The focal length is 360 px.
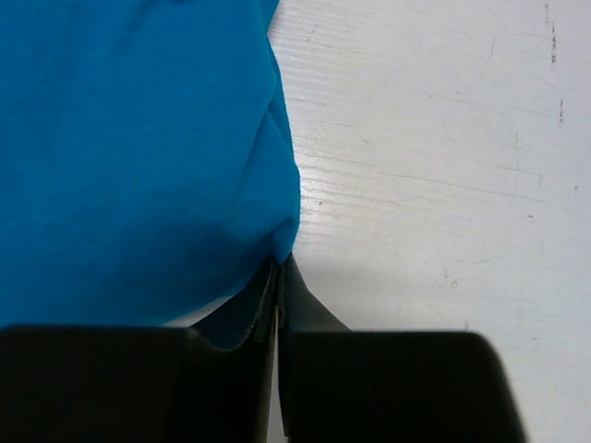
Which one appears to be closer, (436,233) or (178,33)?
(178,33)

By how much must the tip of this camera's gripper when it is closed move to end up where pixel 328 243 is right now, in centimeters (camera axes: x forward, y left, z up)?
(2.0, -2.1, 0.9)

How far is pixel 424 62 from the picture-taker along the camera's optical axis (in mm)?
182

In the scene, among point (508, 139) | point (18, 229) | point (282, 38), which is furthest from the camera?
point (508, 139)

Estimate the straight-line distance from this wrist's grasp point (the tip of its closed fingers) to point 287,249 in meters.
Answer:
0.011

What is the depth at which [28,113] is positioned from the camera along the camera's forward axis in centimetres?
14.1

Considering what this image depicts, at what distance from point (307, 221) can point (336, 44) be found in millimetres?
87

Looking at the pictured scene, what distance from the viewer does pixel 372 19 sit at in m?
0.177

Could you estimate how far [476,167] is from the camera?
0.186 metres

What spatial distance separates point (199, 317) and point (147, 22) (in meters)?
0.126

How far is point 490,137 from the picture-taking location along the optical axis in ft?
0.617

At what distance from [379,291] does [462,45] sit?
0.441 feet

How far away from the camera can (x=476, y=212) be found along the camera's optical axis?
0.185m

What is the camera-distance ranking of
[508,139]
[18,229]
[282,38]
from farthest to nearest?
[508,139] > [282,38] > [18,229]

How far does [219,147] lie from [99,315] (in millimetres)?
87

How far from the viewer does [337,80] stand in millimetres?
173

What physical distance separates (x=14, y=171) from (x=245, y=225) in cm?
9.3

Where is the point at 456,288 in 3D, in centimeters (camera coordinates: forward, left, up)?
(18.1, -8.1, -3.1)

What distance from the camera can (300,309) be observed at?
0.296ft

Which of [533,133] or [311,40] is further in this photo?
[533,133]

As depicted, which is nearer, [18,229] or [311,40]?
[18,229]

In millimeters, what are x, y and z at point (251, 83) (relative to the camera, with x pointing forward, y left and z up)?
(156, 19, 62)

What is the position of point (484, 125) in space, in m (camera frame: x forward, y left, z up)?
(0.187, -0.099, 0.053)

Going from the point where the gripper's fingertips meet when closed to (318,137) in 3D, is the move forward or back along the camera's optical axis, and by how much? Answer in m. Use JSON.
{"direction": "forward", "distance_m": 0.021}

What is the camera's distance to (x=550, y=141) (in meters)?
0.195

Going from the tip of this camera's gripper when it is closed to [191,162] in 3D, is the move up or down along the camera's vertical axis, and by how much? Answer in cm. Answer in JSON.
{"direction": "up", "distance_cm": 4.4}

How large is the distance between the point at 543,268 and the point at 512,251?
0.070 feet
